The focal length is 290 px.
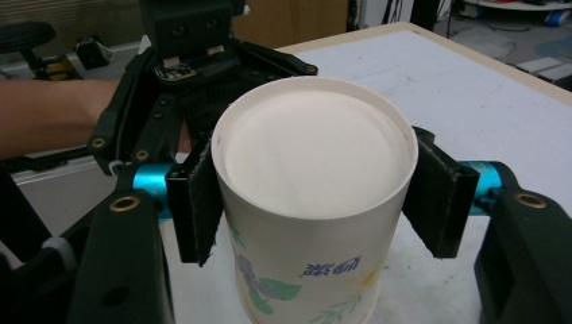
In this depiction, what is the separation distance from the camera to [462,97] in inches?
15.81

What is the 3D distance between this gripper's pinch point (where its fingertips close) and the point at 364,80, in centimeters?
38.4

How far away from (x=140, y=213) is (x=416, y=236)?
241mm

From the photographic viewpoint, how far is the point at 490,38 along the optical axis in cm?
215.5

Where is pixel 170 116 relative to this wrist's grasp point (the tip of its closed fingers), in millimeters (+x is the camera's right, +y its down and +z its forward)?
(-66, -29, 34)

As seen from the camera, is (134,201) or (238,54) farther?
(238,54)

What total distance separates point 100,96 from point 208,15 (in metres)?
0.130

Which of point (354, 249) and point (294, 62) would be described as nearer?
point (354, 249)

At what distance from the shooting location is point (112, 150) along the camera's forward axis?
134 millimetres

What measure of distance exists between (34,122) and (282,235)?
0.268 meters

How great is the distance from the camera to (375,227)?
75mm

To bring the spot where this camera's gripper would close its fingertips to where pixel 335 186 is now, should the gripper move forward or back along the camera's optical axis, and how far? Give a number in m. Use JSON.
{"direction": "back", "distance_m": 0.036}

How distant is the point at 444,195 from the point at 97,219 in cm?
8.2

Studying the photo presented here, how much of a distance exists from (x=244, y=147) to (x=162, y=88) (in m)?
0.101

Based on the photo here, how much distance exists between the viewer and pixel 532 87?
16.16 inches

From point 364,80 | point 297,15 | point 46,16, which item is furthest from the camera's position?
point 46,16

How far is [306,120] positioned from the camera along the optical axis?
0.301ft

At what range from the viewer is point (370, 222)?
0.236ft

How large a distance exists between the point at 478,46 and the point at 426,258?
239.6cm

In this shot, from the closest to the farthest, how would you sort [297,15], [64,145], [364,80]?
[64,145] → [364,80] → [297,15]

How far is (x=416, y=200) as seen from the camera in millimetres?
88

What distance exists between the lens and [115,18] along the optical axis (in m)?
2.113

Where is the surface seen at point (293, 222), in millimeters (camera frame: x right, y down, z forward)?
(2, 14, 68)

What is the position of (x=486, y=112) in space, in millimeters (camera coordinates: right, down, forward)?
(257, -62, 372)

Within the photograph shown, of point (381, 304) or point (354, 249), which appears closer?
point (354, 249)

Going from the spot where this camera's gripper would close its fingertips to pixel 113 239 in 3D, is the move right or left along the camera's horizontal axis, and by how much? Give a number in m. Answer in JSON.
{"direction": "left", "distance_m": 0.042}

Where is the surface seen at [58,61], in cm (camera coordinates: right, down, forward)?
(-138.5, -61.1, 177.6)
